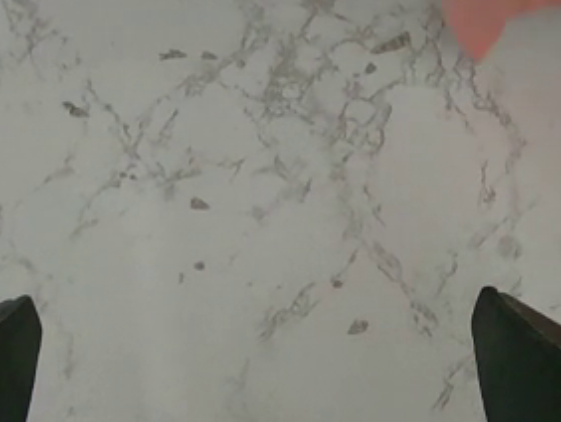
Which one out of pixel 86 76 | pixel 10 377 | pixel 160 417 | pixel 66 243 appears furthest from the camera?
pixel 86 76

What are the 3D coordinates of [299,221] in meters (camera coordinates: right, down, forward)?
(0.009, 0.006, 0.411)

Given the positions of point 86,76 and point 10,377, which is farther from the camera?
point 86,76

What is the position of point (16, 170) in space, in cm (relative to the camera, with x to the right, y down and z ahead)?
(-14.0, -2.2, 41.0)

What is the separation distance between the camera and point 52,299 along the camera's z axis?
0.388 meters

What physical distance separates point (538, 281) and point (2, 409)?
0.334m

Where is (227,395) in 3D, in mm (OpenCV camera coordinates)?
(-26, 90, 378)

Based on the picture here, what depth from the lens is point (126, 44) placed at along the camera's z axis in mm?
441

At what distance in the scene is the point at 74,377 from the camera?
0.376 m

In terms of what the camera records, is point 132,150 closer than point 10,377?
No

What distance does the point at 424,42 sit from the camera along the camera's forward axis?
0.454 metres

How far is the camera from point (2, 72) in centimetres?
43.0

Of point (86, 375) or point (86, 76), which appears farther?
point (86, 76)

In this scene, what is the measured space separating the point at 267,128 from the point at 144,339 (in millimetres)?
132

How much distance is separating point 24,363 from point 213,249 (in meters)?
0.265

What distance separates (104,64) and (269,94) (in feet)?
0.309

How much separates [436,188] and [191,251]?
5.34 inches

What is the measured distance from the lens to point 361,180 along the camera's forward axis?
0.421 metres

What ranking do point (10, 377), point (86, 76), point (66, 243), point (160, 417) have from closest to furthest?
point (10, 377)
point (160, 417)
point (66, 243)
point (86, 76)

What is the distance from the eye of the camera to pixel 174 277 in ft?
1.300

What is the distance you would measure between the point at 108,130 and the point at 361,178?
139mm

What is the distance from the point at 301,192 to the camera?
0.417 meters

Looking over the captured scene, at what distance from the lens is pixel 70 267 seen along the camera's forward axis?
394 millimetres
